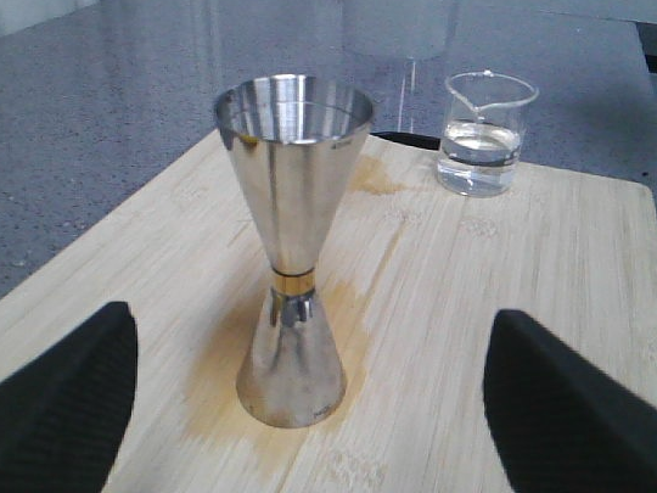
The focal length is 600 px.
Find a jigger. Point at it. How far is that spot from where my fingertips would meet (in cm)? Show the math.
Where the fingertips would meet: pixel (315, 347), depth ≈ 11.6 cm
Jigger: pixel (293, 262), depth ≈ 18.8 cm
Ahead = object depth − fingertip depth = 18.8 − 11.6 = 7.2 cm
Right of the fingertips ≈ -0.7 cm
Down from the fingertips ≈ -0.6 cm
Total distance = √(ahead² + right² + down²) = √(7.2² + (-0.7)² + (-0.6)²) = 7.3 cm
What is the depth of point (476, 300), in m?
0.271
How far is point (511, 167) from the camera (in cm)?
34.3
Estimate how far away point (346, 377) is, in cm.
23.3
